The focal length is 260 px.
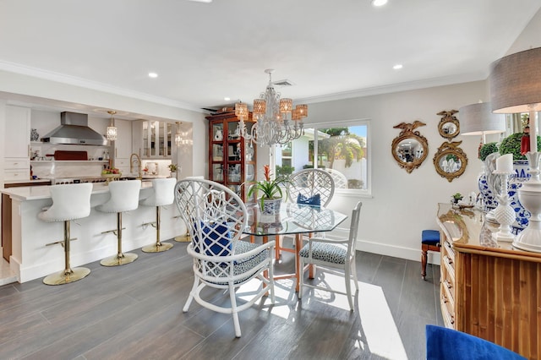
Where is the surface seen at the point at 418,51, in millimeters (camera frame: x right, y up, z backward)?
(1503, 1298, -2604)

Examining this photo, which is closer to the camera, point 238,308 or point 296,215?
point 238,308

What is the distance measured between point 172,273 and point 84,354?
4.46 feet

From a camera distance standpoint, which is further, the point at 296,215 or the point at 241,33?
the point at 296,215

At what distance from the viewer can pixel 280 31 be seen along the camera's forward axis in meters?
2.20

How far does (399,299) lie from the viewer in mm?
2572

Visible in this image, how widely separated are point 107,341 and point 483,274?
2526 mm

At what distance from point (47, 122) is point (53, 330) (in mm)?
5932

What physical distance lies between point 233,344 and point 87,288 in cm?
193

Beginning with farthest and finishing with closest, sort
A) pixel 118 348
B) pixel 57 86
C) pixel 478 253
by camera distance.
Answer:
pixel 57 86, pixel 118 348, pixel 478 253

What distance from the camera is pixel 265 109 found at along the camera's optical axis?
2947 millimetres

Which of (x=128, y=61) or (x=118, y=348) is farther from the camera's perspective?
(x=128, y=61)

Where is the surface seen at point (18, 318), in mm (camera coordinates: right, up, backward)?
(-2204, -1207, -2244)

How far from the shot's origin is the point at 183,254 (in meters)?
3.83

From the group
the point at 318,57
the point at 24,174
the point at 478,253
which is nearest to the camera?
the point at 478,253

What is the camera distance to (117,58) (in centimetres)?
277

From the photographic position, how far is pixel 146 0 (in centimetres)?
179

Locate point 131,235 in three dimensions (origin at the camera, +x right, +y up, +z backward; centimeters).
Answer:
(-220, -87, -406)

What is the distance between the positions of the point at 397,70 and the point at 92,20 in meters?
3.16

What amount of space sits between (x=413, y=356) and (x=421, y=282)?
1.36m

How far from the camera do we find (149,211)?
4.30 meters

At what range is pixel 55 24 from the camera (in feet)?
6.88

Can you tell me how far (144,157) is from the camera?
6.92m
